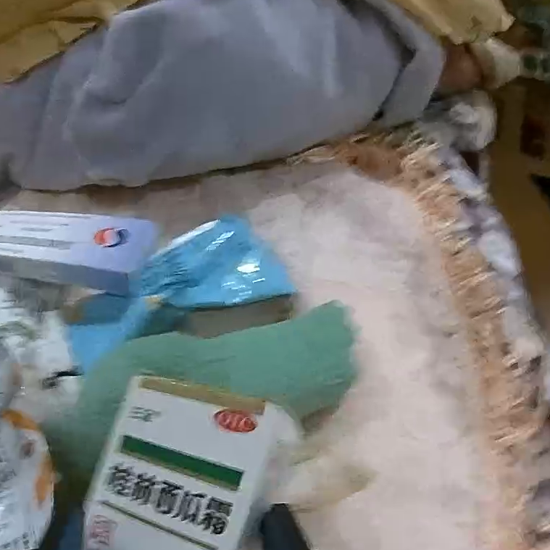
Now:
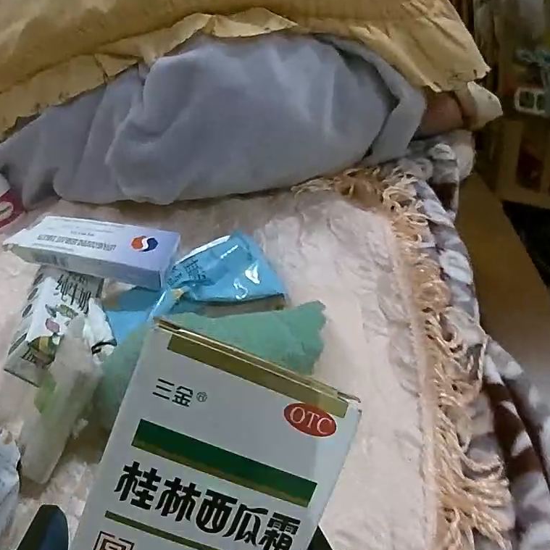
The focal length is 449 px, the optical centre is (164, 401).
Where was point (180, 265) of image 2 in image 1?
[156, 261]
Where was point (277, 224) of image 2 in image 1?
[273, 203]
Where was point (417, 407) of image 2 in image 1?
[468, 450]
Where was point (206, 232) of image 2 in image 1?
[187, 216]
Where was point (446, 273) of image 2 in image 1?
[491, 263]
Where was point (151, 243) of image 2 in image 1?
[119, 237]
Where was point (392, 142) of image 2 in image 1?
[407, 101]
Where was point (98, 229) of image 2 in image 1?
[54, 223]
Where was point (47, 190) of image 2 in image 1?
[5, 180]
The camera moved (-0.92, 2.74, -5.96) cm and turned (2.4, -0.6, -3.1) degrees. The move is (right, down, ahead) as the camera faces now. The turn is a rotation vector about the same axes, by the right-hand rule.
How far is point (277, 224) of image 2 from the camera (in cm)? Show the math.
In image 1: (273, 203)
Lens distortion: too large to triangulate
Estimated depth: about 32.3 cm
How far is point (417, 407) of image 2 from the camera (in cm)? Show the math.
In image 1: (468, 450)
Lens distortion: too large to triangulate
Estimated depth: about 20.0 cm
